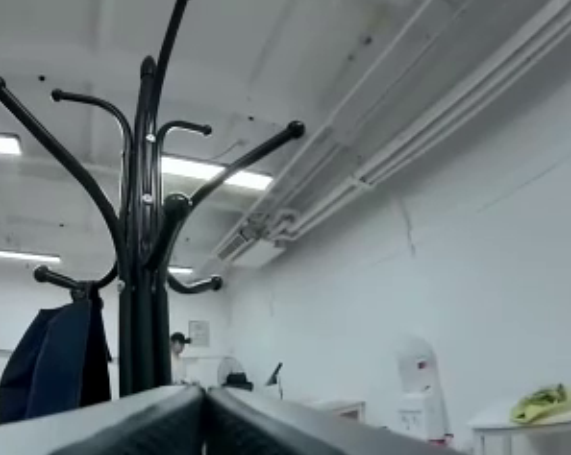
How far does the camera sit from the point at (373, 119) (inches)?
About 129.0 inches from the camera.
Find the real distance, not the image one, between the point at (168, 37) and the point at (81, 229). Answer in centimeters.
Looks like 481.3 centimeters.
